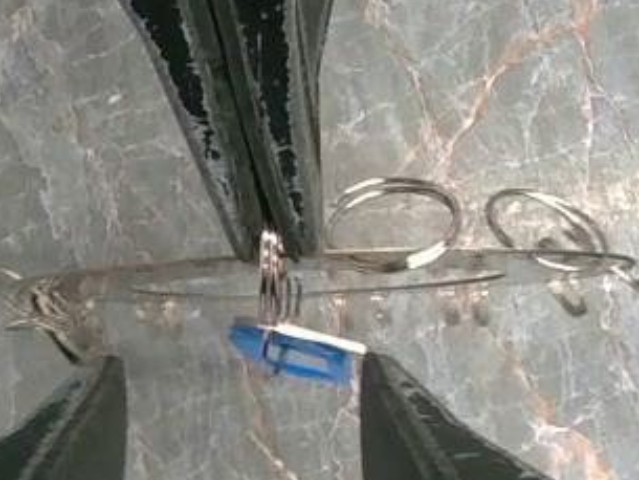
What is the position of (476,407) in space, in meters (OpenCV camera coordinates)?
(0.057, 0.062, 0.336)

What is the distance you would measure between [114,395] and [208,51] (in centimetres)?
5.7

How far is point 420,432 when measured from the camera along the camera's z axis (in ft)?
0.36

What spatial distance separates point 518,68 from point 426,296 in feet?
0.31

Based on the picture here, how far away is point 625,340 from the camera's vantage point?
340 millimetres

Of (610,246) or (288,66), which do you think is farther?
(610,246)

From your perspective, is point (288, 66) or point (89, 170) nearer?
point (288, 66)

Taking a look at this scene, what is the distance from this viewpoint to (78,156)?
35.4cm

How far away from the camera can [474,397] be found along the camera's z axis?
337 mm

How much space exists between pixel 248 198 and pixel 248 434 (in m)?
0.23

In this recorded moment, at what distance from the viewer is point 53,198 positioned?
0.35 meters

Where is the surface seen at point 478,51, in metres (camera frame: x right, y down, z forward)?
(0.061, -0.073, 0.359)

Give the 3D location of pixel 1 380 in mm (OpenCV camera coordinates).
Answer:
(-123, 54, 339)

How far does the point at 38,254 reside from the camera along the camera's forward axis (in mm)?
348

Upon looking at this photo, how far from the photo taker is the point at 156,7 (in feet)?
0.34

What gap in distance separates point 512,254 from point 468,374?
0.05 meters

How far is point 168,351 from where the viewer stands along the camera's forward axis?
34.1 cm

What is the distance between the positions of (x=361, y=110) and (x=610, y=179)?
0.319 feet

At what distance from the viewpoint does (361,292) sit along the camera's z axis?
1.127 feet

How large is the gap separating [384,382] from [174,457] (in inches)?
8.67

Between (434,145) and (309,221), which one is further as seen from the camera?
(434,145)
